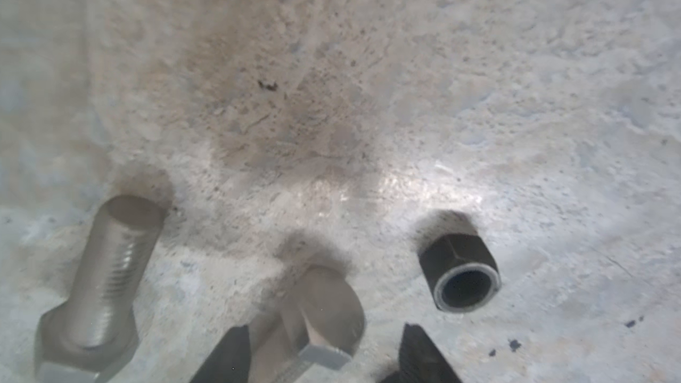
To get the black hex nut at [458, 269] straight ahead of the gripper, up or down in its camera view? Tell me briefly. Needs to go up.
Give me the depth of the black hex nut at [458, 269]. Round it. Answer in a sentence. It's 10 centimetres away.
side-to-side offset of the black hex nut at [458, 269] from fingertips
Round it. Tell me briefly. 4 centimetres right, roughly.
